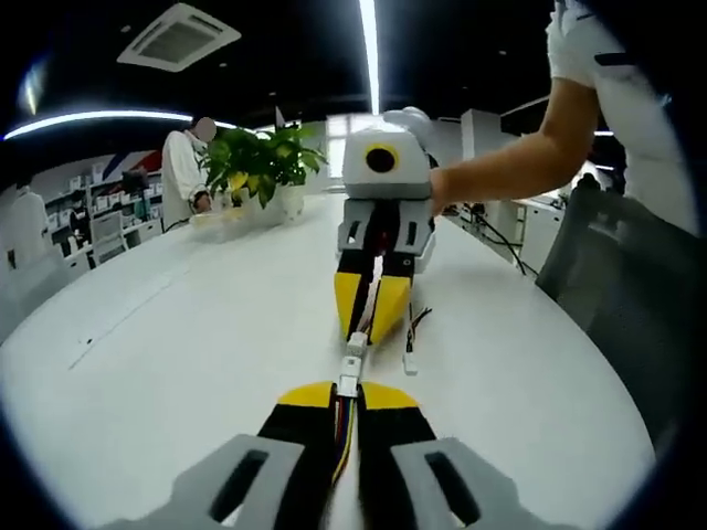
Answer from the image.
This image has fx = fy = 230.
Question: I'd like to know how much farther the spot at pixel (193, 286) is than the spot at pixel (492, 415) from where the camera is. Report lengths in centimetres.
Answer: About 18.6 cm.

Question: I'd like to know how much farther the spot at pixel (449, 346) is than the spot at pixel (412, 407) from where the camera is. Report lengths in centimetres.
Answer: About 9.8 cm.

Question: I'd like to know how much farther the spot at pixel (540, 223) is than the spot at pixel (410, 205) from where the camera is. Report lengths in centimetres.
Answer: About 178.8 cm.

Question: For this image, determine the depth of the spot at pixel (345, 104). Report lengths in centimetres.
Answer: About 435.2 cm.

